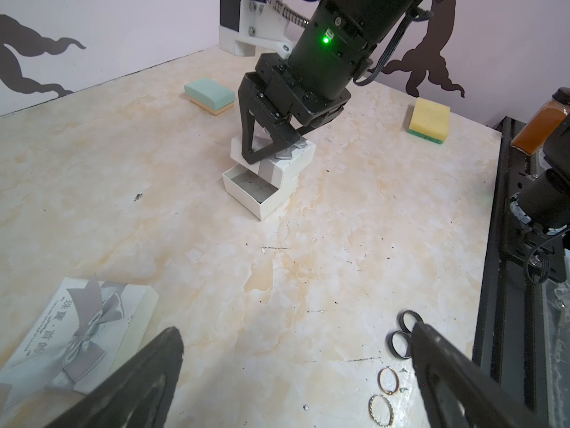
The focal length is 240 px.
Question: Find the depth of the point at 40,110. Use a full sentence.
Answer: The point at 40,110 appears at a camera distance of 410 mm.

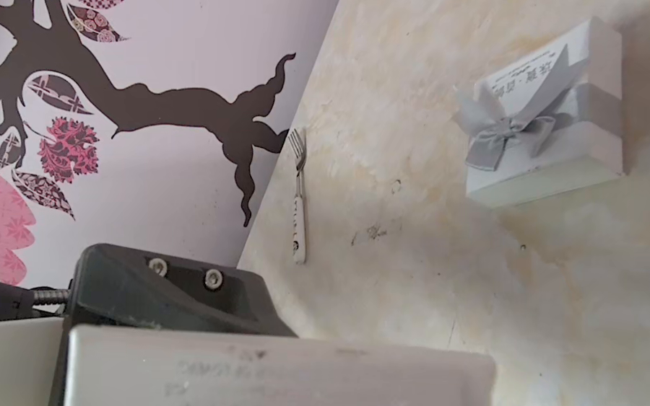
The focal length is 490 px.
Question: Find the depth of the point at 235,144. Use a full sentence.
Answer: The point at 235,144 appears at a camera distance of 719 mm.

